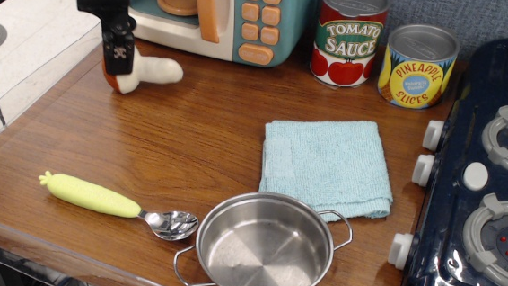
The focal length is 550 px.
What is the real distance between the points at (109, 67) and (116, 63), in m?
0.009
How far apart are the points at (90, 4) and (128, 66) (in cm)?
6.7
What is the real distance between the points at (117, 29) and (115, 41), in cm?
1.7
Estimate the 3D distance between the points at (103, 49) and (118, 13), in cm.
3.5
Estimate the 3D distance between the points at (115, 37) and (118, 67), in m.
0.045
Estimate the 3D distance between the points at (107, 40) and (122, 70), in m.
0.048
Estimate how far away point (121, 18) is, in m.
0.499
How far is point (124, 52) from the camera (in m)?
0.506
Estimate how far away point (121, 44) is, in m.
0.501
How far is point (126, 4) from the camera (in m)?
0.507
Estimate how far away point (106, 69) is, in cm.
53.5
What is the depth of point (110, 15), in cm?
49.9
